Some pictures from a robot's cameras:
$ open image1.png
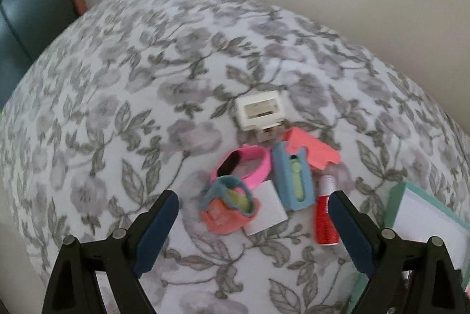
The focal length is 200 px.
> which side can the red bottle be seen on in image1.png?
right
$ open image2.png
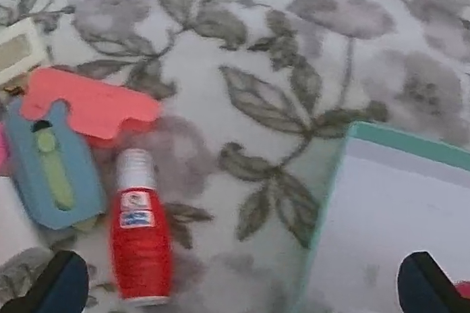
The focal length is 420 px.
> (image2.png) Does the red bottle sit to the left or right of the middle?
left
